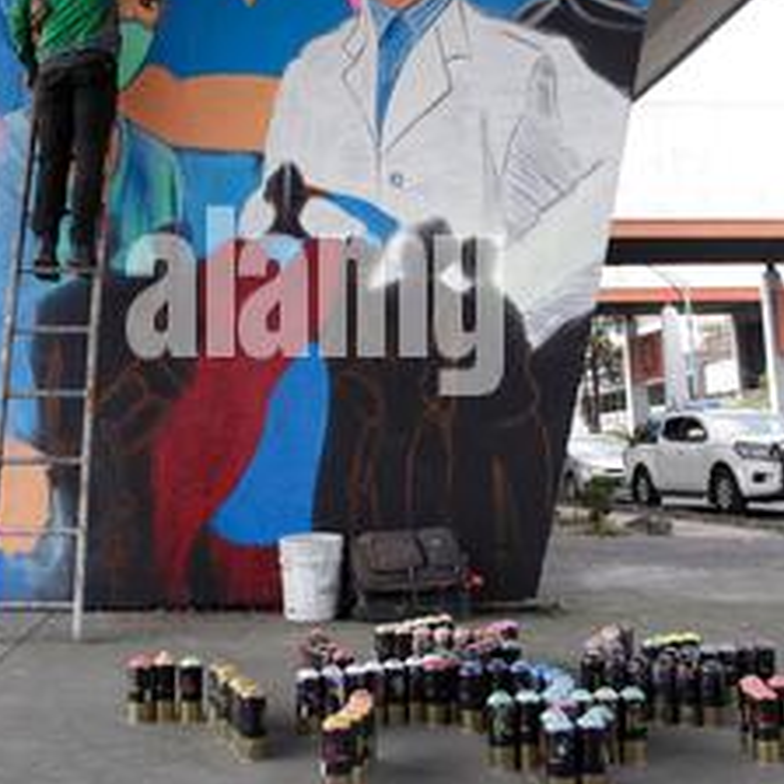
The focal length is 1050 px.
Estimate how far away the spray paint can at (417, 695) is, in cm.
407.4
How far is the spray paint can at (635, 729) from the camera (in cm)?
348.6
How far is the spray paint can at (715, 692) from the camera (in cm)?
394.1
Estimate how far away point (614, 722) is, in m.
3.506
